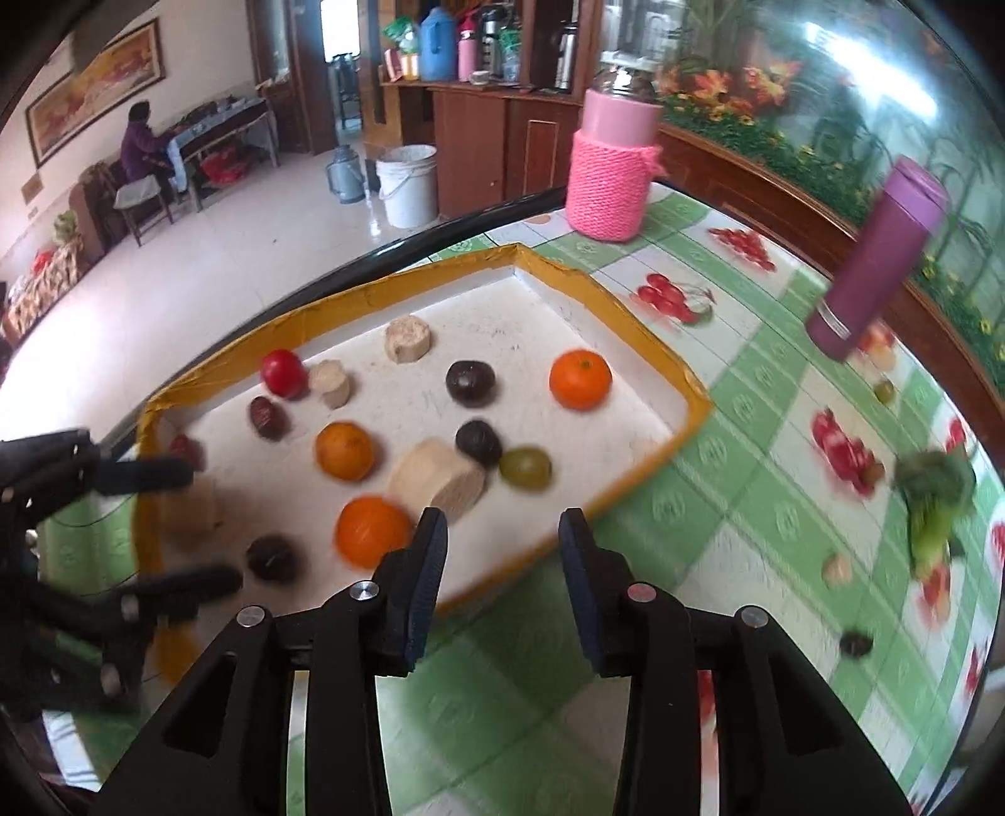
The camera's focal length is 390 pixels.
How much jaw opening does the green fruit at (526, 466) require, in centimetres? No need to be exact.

roughly 3 cm

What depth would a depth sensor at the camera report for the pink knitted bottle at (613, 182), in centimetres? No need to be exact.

roughly 28 cm

